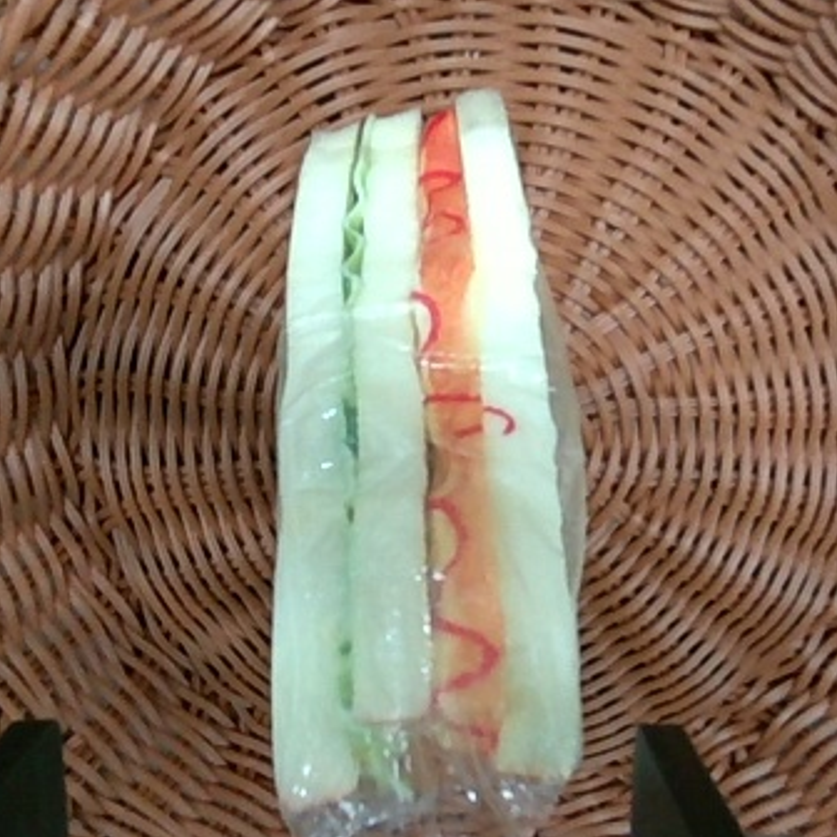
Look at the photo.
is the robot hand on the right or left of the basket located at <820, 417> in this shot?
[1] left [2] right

[1] left

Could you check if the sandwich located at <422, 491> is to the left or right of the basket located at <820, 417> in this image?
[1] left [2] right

[1] left

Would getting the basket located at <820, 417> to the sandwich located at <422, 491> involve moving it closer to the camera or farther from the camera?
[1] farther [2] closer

[2] closer

